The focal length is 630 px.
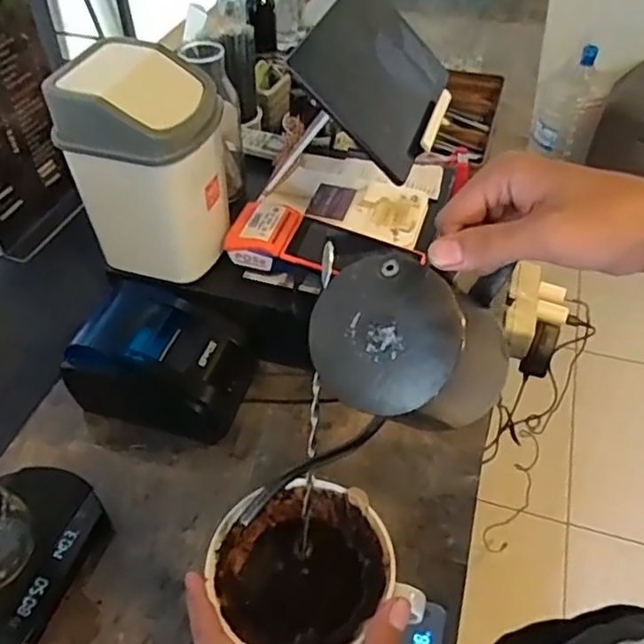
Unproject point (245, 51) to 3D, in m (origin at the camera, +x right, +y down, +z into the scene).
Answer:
(-0.114, -0.403, 0.935)

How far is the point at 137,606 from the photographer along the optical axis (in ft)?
1.876

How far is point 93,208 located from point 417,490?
1.467ft

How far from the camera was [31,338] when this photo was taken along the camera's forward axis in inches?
35.48

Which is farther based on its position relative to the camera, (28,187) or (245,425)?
(28,187)

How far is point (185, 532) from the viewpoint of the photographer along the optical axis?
2.051 feet

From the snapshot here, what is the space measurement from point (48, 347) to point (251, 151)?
0.406 meters

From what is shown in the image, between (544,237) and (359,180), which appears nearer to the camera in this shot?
(544,237)

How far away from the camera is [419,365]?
332mm

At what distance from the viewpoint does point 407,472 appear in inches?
25.69

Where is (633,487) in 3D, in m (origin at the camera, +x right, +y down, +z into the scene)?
(0.794, 0.421, 1.596)

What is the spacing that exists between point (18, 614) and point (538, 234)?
0.526 meters

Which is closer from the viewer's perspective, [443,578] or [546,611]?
[443,578]

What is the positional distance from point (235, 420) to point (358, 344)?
1.288 ft

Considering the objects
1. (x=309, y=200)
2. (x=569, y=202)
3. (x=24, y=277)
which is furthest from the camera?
(x=24, y=277)

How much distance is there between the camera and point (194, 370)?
25.90 inches

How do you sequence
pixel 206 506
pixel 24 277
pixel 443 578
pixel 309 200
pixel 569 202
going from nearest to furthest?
pixel 569 202 → pixel 443 578 → pixel 206 506 → pixel 309 200 → pixel 24 277

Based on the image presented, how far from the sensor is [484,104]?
1161 mm

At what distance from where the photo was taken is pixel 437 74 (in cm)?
72.4

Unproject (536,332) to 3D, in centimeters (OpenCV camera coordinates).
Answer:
(27.7, 1.3, 81.1)

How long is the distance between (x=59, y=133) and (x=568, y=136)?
2.126m

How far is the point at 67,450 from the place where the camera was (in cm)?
67.9

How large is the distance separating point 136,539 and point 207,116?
428mm
